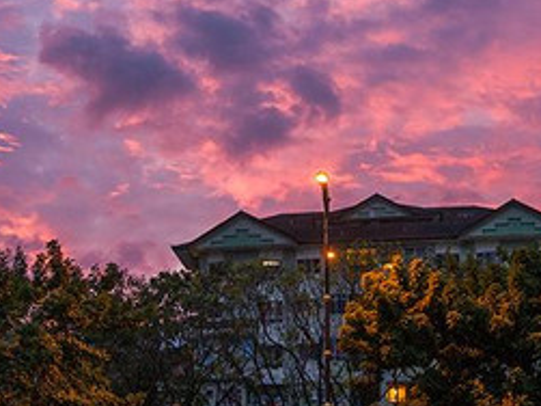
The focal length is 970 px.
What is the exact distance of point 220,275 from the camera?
3584 centimetres

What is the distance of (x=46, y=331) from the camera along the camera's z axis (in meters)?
25.6

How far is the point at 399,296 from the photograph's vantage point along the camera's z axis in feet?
83.1

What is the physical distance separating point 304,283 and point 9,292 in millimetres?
12876

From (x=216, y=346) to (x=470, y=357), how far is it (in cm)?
1294

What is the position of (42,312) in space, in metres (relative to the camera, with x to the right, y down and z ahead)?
(-6.30, 3.01, 26.49)

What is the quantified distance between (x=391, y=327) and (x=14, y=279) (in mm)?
10299

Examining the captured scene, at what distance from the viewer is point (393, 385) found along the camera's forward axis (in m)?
28.0

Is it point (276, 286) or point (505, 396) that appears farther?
point (276, 286)

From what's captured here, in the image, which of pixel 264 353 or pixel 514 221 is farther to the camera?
pixel 514 221

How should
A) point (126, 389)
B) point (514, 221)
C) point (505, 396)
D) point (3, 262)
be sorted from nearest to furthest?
point (505, 396) < point (3, 262) < point (126, 389) < point (514, 221)

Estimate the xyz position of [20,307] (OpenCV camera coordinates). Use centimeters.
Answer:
(-685, 287, 2628)

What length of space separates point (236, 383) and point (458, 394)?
13.8 metres

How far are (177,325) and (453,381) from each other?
12.5 m

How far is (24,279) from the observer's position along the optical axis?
26790 mm

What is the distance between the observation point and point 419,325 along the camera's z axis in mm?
24561

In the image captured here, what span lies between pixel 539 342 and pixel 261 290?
1432cm

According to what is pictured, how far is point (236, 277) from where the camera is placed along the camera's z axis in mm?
35092

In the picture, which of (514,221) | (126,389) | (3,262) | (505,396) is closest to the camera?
(505,396)

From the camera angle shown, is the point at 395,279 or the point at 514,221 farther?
the point at 514,221

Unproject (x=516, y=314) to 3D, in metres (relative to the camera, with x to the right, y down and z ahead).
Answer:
(5.99, 2.73, 24.28)

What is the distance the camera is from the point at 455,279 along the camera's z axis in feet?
87.7

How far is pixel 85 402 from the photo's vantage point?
25.7 meters
